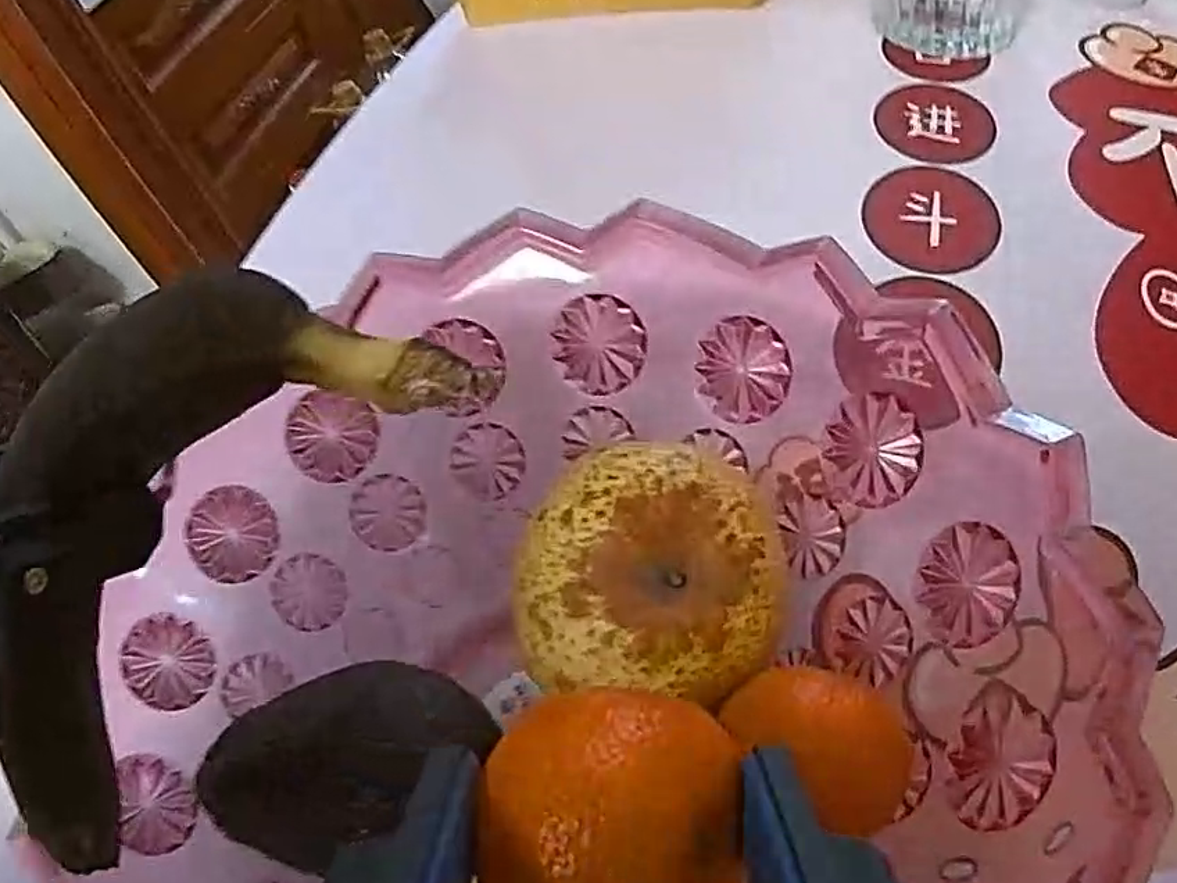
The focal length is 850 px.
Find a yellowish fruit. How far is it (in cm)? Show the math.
Position in the image: (647, 576)
Opposite edges: (517, 556), (786, 586)
Size in the image = √((786 − 517)² + (586 − 556)²) = 271 px
Actual size ≈ 6.1 cm
Distance from the camera = focal length × actual size ÷ size in the image = 850 × 6.1 ÷ 271 = 19.1 cm
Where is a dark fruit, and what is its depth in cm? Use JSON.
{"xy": [315, 771], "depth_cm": 18.5}
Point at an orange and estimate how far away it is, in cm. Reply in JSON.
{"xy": [848, 740], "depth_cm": 16.3}
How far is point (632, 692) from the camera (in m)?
0.125
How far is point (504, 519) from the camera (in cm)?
25.6
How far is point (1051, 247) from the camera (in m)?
0.280
